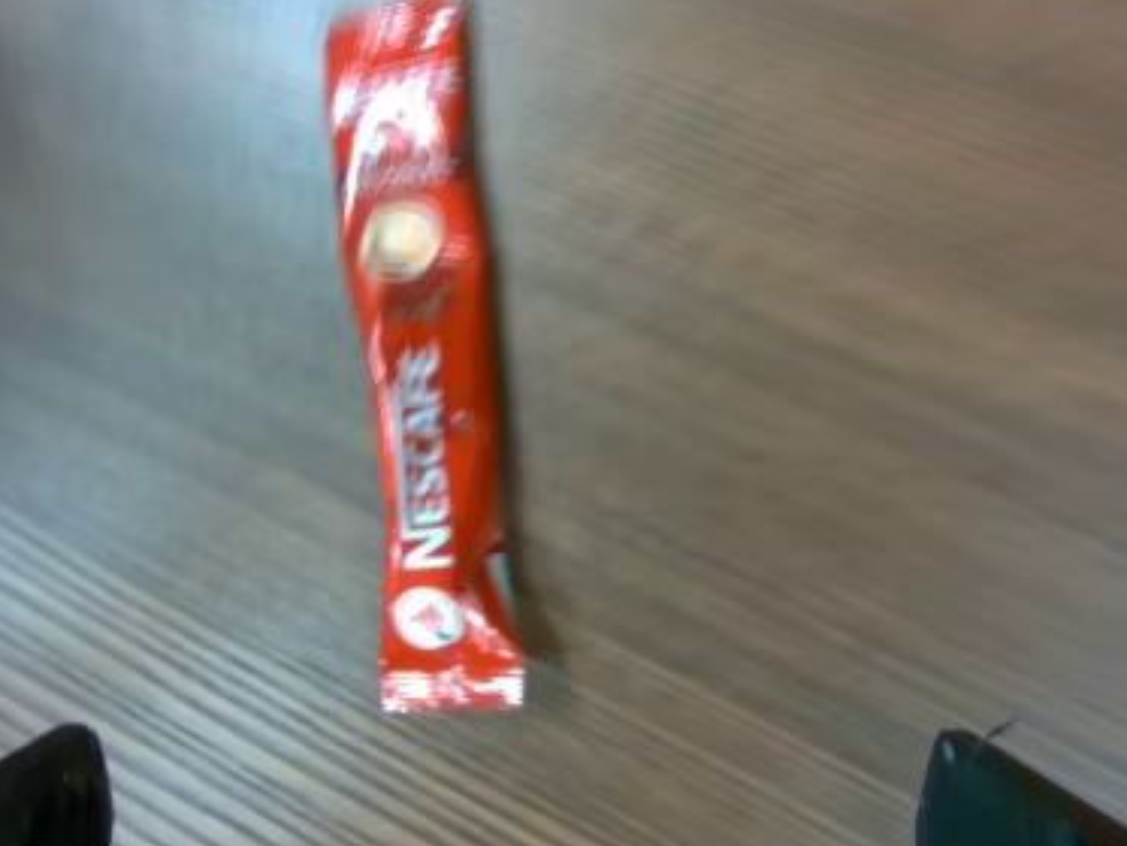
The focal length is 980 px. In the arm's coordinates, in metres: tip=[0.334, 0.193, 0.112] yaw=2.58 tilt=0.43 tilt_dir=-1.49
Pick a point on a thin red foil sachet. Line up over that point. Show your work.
Thin red foil sachet: at (397, 61)
Where the gripper would land: (665, 530)
Offset right in the image ≈ -0.060 m
Offset up in the image ≈ 0.103 m
Image right, in the arm's axes = (cos(yaw), sin(yaw)) = (cos(2.58), sin(2.58)) = (-0.846, 0.533)
Image up, in the arm's axes = (-sin(yaw), cos(yaw)) = (-0.533, -0.846)
Move = offset right * image right + offset up * image up = -0.060 * (-0.846, 0.533) + 0.103 * (-0.533, -0.846) = (-0.004, -0.119) m
Target = tip + move = (0.334, 0.193) + (-0.004, -0.119) = (0.330, 0.074) m
Length of the move = sqrt((-0.004)^2 + (-0.119)^2) = 0.119 m
Lined up to begin with (within 0.02 m)? 0.119 >= 0.02, so no
